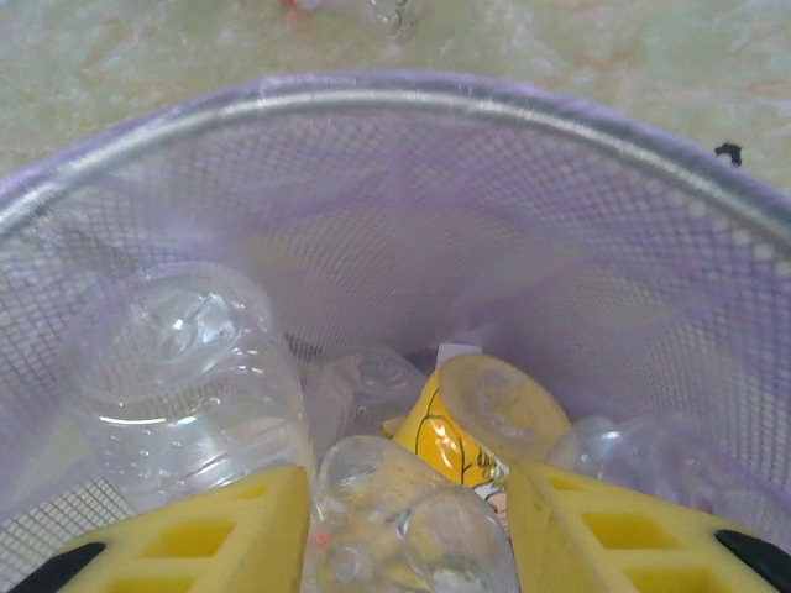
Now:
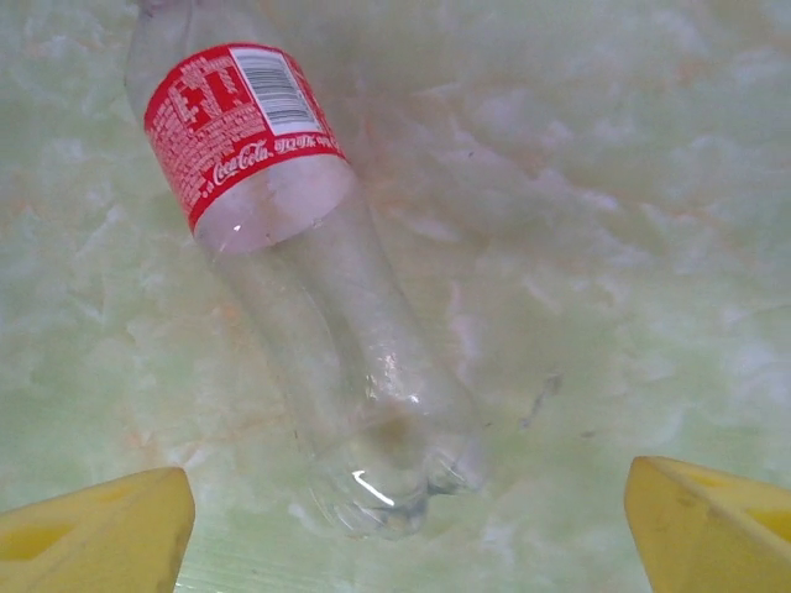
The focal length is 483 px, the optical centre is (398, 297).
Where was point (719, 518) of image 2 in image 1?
on the gripper
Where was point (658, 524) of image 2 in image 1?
on the gripper
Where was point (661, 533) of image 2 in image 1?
on the gripper
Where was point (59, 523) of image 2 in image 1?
on the gripper
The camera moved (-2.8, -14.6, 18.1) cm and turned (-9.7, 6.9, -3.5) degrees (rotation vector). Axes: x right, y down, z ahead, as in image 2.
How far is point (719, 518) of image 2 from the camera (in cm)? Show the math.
Same point in image 1: it moves with the camera, so can't triangulate
Estimated depth ~ 6.7 cm
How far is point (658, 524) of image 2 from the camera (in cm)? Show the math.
Same point in image 1: it moves with the camera, so can't triangulate
Estimated depth ~ 8.3 cm
